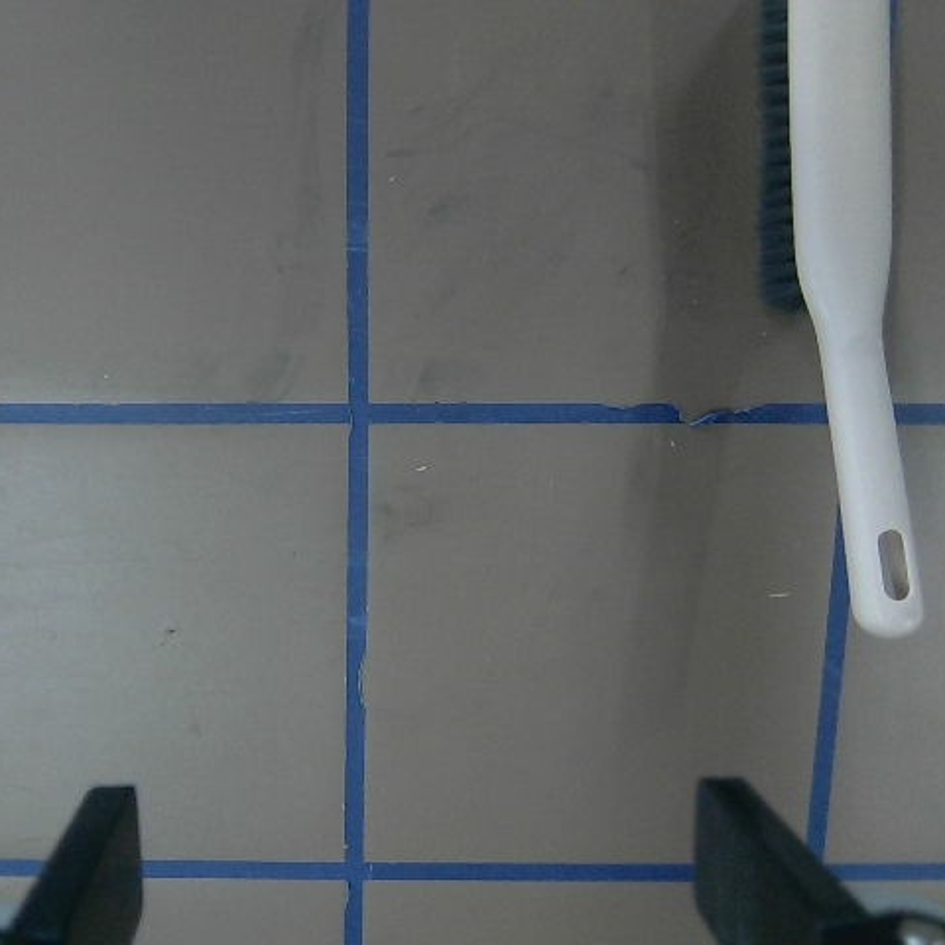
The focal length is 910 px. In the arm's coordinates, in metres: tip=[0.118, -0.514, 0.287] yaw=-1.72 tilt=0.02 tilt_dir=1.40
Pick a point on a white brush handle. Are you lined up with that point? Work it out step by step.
White brush handle: at (837, 38)
Going straight down, the gripper lands at: (383, 536)
Gap right in the image ≈ 0.181 m
Gap up in the image ≈ 0.209 m
Image right, in the arm's axes = (cos(yaw), sin(yaw)) = (cos(-1.72), sin(-1.72)) = (-0.149, -0.989)
Image up, in the arm's axes = (-sin(yaw), cos(yaw)) = (0.989, -0.149)
Move = gap right · image right + gap up · image up = 0.181 · (-0.149, -0.989) + 0.209 · (0.989, -0.149) = (0.180, -0.210) m
New position = tip + move = (0.118, -0.514) + (0.180, -0.210) = (0.298, -0.724) m
Distance to move = √(0.180² + (-0.210)²) = 0.277 m
Lined up (within 0.02 m)? 0.277 ≥ 0.02, so no
